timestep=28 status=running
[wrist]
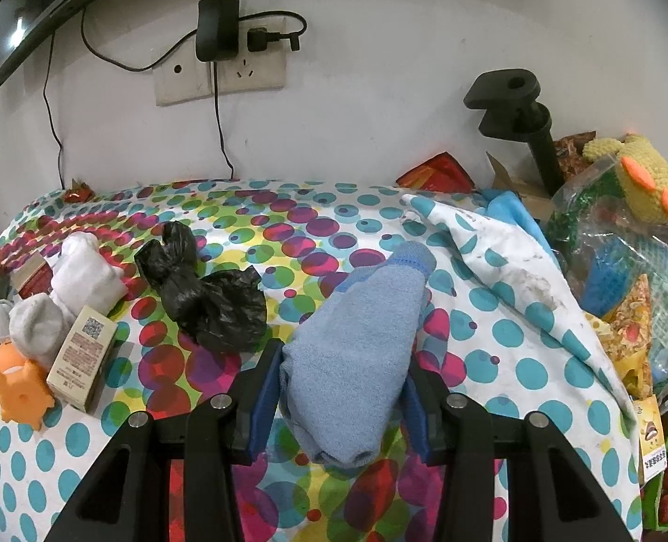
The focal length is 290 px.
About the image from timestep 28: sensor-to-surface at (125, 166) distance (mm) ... 327
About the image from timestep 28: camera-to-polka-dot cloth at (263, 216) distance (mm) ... 275
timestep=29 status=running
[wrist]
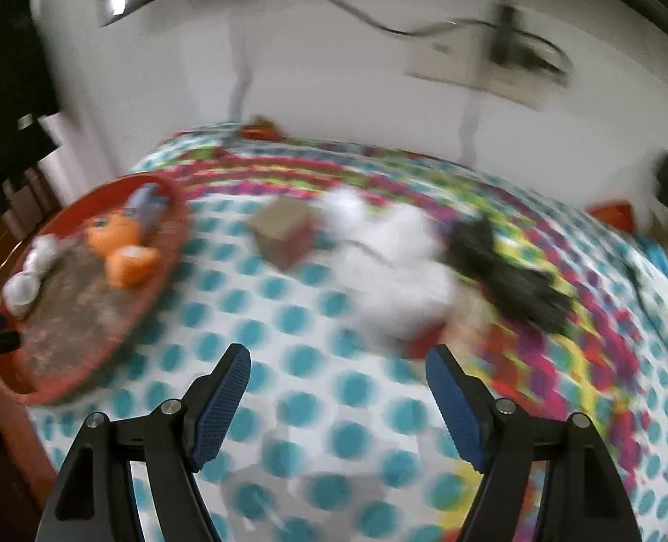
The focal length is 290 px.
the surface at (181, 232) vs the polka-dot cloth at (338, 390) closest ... polka-dot cloth at (338, 390)
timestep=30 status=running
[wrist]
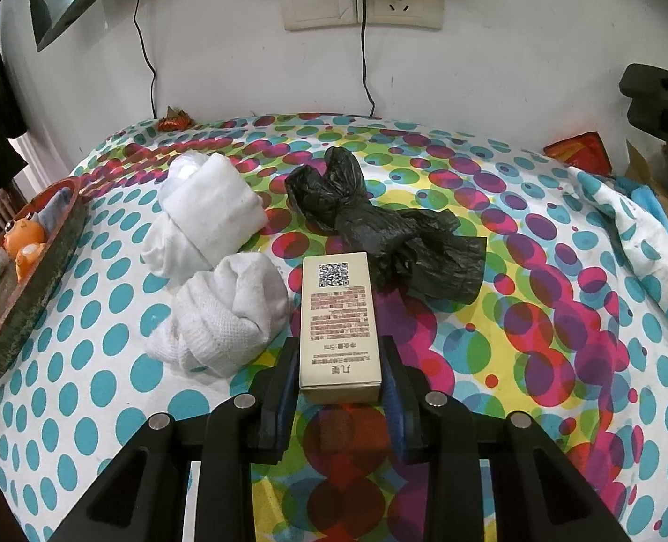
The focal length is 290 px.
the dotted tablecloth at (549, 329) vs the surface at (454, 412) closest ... surface at (454, 412)
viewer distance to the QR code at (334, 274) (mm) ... 122
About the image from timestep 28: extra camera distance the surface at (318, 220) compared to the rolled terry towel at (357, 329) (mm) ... 167
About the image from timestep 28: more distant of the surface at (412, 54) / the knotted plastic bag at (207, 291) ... surface at (412, 54)
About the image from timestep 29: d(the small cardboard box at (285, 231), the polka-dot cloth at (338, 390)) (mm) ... 118
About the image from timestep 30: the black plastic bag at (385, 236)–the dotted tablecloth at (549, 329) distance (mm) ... 104
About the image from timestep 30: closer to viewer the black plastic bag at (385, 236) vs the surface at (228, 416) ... surface at (228, 416)
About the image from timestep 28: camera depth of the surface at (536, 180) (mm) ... 294
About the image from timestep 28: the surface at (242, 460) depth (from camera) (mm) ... 60
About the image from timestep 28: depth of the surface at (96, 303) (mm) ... 156
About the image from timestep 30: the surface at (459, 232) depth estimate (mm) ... 172
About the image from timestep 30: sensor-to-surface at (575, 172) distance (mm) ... 165
